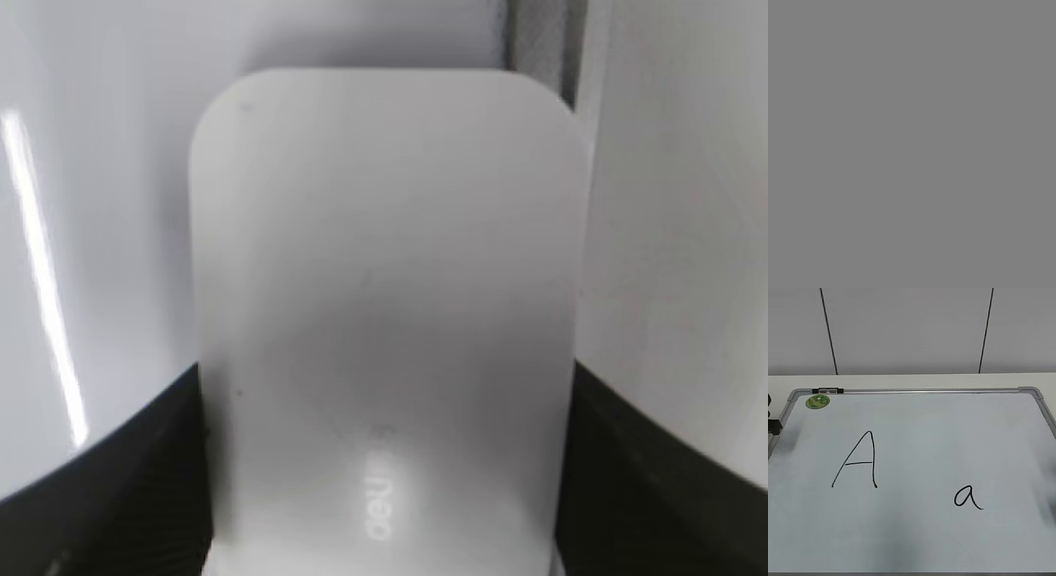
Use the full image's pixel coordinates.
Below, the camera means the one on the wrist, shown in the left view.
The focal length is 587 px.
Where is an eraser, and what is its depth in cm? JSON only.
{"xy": [384, 324], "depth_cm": 9.4}
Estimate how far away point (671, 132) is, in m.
0.122
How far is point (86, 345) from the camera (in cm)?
13.7
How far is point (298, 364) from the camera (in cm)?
9.6
